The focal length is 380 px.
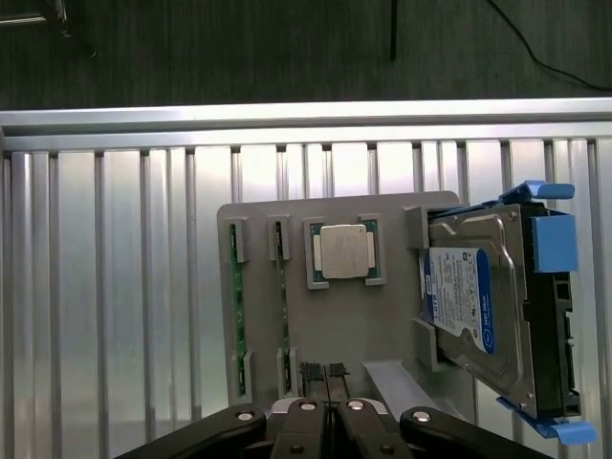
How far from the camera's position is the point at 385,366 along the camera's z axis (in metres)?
0.310

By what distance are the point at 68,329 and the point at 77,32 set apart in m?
1.148

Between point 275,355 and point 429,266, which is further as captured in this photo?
point 275,355

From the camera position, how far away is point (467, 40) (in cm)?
122.8

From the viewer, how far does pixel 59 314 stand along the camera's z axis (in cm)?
32.1

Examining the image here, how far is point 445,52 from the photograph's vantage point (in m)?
1.222

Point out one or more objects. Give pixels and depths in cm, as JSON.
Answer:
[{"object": "hard drive", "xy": [479, 305], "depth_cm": 21.5}, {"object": "square silver processor", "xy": [345, 251], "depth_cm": 30.6}, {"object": "grey holder tray", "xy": [382, 316], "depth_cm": 31.9}]

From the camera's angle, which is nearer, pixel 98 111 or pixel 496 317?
pixel 496 317

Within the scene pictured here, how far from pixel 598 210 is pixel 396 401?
26.1 cm

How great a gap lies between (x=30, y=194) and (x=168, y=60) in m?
1.016

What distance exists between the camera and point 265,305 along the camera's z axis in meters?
0.316

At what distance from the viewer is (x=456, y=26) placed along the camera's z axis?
4.035 feet

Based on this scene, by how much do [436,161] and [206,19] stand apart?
114.8cm

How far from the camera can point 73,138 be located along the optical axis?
32.6 centimetres

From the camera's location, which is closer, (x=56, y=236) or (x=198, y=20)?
(x=56, y=236)

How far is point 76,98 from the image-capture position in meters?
1.160

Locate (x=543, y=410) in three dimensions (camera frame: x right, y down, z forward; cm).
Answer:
(11.0, 8.2, 17.2)

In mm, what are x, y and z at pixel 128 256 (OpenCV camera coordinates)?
(-153, 20, 324)
